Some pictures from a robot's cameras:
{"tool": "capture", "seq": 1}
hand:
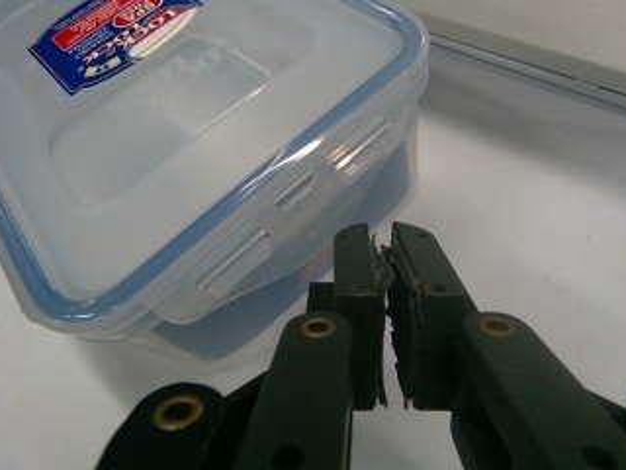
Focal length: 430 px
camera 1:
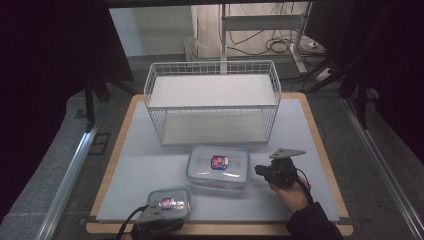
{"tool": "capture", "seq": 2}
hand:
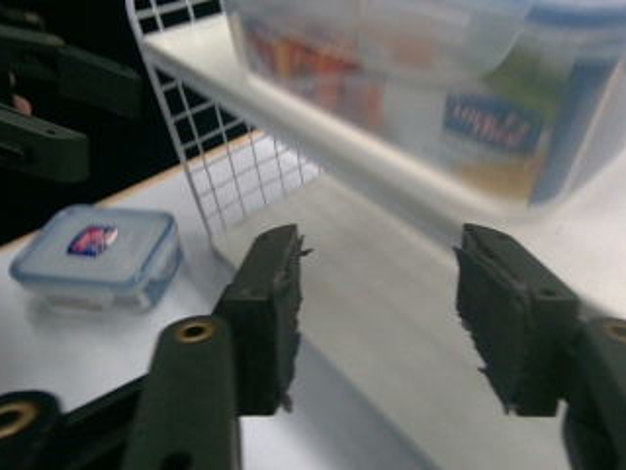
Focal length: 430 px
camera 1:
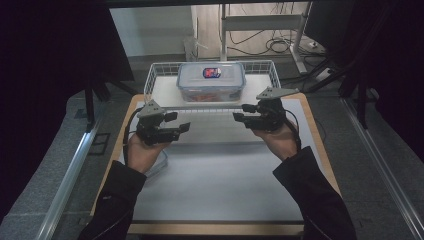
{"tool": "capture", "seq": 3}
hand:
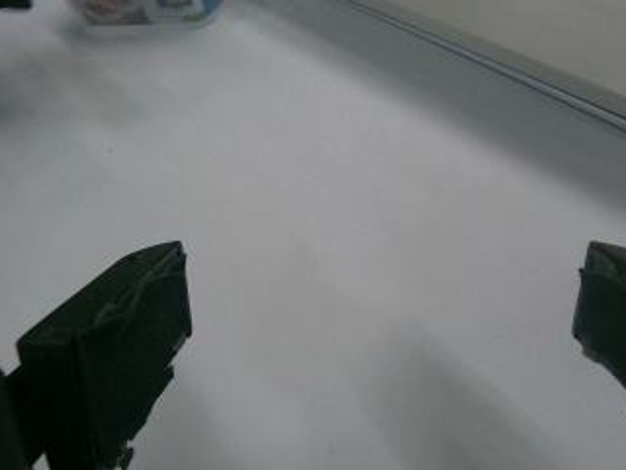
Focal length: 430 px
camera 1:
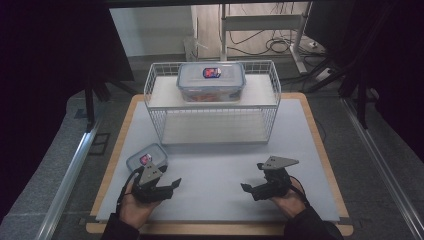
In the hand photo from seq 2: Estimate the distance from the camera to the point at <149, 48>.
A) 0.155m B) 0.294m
B
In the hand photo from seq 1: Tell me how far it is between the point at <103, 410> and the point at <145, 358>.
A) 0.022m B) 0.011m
A
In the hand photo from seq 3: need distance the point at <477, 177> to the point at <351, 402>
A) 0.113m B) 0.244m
A
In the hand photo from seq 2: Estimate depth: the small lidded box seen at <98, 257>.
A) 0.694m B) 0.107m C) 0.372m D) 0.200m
C
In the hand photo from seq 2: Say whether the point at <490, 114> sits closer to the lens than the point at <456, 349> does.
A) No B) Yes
B
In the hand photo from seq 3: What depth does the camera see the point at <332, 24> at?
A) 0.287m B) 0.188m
A
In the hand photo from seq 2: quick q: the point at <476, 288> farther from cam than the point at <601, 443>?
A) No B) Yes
B
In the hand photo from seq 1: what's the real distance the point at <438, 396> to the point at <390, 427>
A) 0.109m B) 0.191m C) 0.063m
C
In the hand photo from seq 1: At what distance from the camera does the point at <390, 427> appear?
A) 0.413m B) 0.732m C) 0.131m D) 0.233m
C
